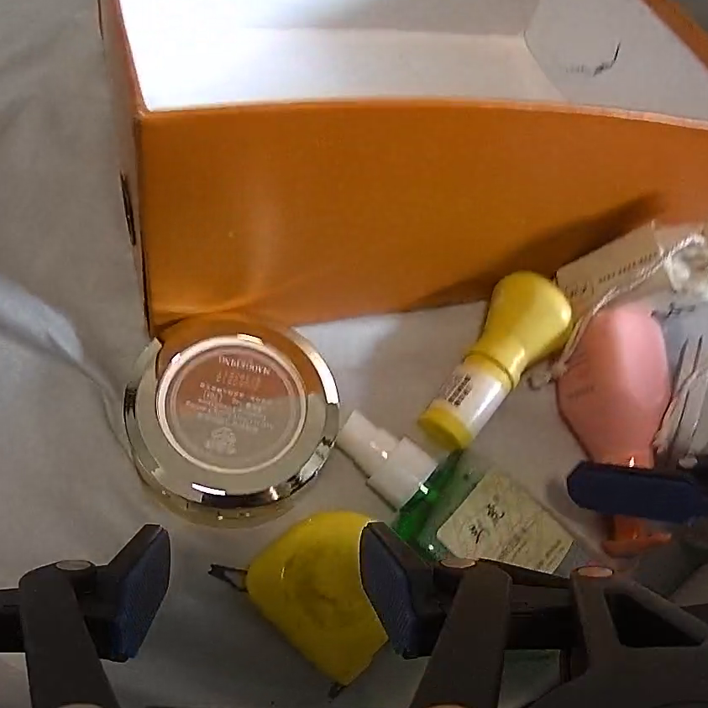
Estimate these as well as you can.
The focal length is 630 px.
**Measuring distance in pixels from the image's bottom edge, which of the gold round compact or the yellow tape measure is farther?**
the gold round compact

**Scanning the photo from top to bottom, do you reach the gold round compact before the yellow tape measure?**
yes

